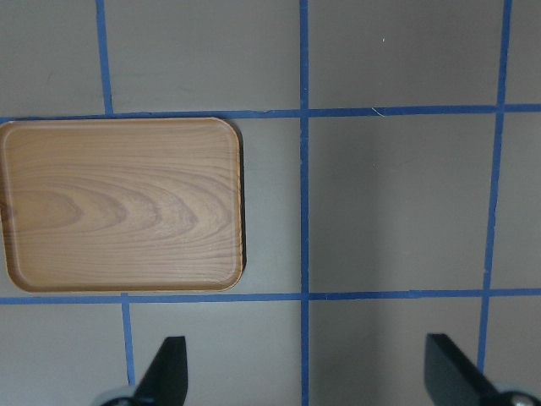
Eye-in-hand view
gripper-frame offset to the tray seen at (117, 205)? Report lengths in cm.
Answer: 21.6 cm to the left; 1.7 cm up; 34.8 cm forward
